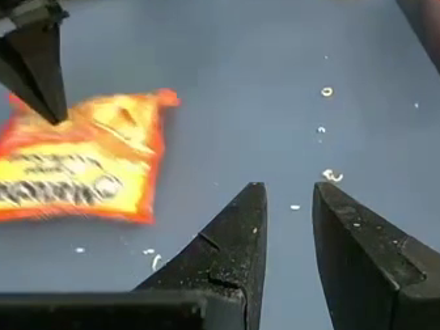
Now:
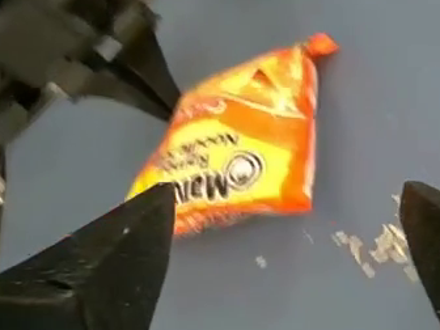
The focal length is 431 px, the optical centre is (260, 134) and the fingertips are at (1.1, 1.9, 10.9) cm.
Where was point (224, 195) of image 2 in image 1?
[90, 203]
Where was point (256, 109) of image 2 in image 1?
[118, 139]
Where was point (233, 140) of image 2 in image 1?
[99, 161]
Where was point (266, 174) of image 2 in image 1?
[124, 193]
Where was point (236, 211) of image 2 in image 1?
[94, 215]
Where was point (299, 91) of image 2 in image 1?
[151, 132]
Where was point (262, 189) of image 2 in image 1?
[121, 204]
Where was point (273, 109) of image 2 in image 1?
[131, 142]
